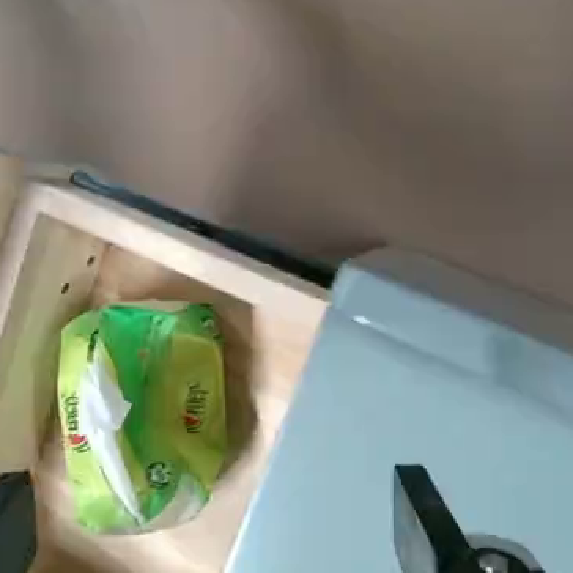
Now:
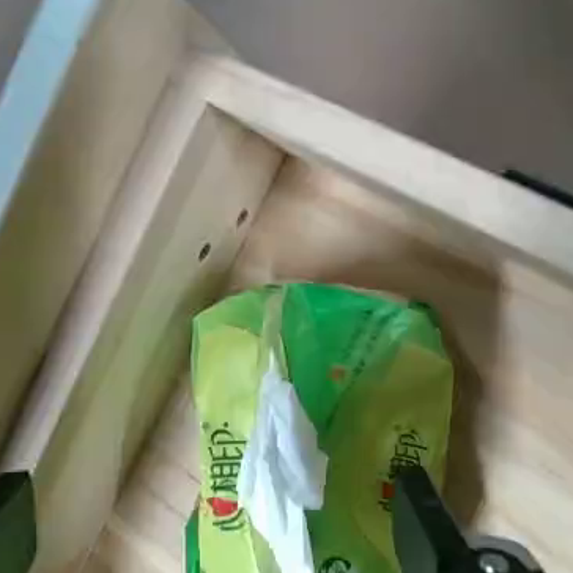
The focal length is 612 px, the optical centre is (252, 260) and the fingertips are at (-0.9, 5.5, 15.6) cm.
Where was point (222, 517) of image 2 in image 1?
[77, 445]
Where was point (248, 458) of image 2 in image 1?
[80, 410]
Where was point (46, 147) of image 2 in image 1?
out of view
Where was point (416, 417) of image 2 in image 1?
[198, 375]
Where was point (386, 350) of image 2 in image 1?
[164, 339]
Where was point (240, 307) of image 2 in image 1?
[80, 324]
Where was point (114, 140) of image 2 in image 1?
out of view
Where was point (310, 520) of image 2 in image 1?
[134, 442]
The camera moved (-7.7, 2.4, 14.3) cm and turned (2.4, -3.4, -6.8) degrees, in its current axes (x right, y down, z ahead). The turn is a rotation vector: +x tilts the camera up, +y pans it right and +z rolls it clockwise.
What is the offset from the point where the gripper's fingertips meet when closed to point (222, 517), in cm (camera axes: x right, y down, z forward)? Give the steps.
Same point in image 1: (77, 445)
Lens distortion: small
Corrected for the turn = (77, 445) rotated by (-2.4, 3.4, 6.8) degrees = (92, 450)
Shift in x = 92 - 222 = -130 px
Pixels from centre = 92 - 252 = -160 px
Depth = (focal length * move right - pixels from centre * move ahead) / shift = (612 * (-7.7) - (-160) * 14.3) / (-130) = (-4712.4 - (-2288)) / (-130) = -2424.4 / (-130) = 18.6 cm
Right of the camera = (x - centre x) * depth / focal length = (222 - 252) * 18.6 / 612 = -0.9 cm
Down from the camera = (y - centre y) * depth / focal length = (517 - 260) * 18.6 / 612 = 7.8 cm
Offset = (right, down, depth) - fingertips = (-0.9, 7.8, 18.6) - (-0.9, 5.5, 15.6) = (0.0, 2.3, 3.0) cm
Between the fingers? no
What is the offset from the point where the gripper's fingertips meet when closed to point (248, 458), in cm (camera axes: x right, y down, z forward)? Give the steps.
Same point in image 1: (80, 410)
Lens distortion: small
Corrected for the turn = (80, 410) rotated by (-2.4, 3.4, 6.8) degrees = (99, 416)
Shift in x = 99 - 248 = -149 px
Pixels from centre = 99 - 252 = -153 px
Depth = (focal length * move right - pixels from centre * move ahead) / shift = (612 * (-7.7) - (-153) * 14.3) / (-149) = (-4712.4 - (-2187.9)) / (-149) = -2524.5 / (-149) = 16.9 cm
Right of the camera = (x - centre x) * depth / focal length = (248 - 252) * 16.9 / 612 = -0.1 cm
Down from the camera = (y - centre y) * depth / focal length = (458 - 260) * 16.9 / 612 = 5.5 cm
Offset = (right, down, depth) - fingertips = (-0.1, 5.5, 16.9) - (-0.9, 5.5, 15.6) = (0.8, 0.0, 1.3) cm
Between the fingers? maybe
